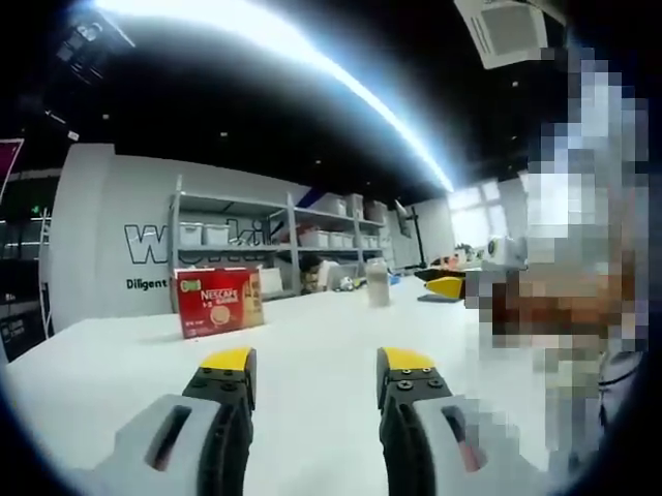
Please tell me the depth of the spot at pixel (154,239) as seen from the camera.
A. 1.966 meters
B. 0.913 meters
A
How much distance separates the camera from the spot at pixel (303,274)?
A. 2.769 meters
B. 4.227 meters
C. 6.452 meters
A
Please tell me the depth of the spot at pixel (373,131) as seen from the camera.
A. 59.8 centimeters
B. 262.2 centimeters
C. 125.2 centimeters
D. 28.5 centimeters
B
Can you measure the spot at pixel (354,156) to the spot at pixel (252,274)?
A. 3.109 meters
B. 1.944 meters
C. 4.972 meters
A
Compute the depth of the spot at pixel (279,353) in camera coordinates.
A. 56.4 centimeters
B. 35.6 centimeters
B
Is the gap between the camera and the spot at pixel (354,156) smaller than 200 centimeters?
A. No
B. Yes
A
